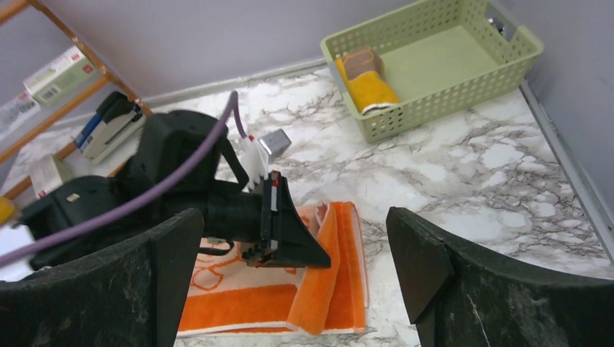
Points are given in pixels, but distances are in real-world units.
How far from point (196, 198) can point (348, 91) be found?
1.059 feet

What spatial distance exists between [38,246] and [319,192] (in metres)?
0.36

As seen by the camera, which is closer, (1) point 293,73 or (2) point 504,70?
(2) point 504,70

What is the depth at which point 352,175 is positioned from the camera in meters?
0.52

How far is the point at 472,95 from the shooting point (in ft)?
1.64

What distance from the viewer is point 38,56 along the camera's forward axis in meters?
0.61

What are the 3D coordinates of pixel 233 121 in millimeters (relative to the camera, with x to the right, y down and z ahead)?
(-157, -113, 647)

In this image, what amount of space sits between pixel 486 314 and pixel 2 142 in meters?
0.74

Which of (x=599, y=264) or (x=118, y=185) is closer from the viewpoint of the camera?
(x=118, y=185)

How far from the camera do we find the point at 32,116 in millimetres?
549

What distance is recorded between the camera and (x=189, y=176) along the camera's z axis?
28.8cm

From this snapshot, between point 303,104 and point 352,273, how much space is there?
1.116ft

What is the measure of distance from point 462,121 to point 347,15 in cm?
29.4

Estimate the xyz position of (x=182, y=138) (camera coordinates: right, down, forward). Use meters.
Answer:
(-0.109, -0.032, 0.268)

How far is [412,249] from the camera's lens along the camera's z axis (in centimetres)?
11.7

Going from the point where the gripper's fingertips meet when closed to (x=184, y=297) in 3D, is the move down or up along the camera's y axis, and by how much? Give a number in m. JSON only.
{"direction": "down", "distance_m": 0.031}

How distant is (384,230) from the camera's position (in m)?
0.47

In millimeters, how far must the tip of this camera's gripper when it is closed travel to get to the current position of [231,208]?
191

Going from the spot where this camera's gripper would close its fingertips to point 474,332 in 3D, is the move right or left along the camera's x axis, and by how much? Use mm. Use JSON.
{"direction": "right", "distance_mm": 47}

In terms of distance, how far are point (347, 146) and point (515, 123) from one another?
10.64 inches

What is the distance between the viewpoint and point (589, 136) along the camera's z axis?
0.44m

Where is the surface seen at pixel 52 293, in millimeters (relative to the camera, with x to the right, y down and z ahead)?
(-51, 23, 61)

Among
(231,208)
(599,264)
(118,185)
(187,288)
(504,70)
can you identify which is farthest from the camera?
(504,70)

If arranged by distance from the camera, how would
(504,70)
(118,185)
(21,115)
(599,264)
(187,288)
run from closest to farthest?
(187,288)
(118,185)
(599,264)
(504,70)
(21,115)

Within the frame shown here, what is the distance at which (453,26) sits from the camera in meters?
0.61

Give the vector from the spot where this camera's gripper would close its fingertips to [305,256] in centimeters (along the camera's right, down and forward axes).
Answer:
(0.2, 7.5, 21.3)

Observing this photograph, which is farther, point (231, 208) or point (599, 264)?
point (599, 264)
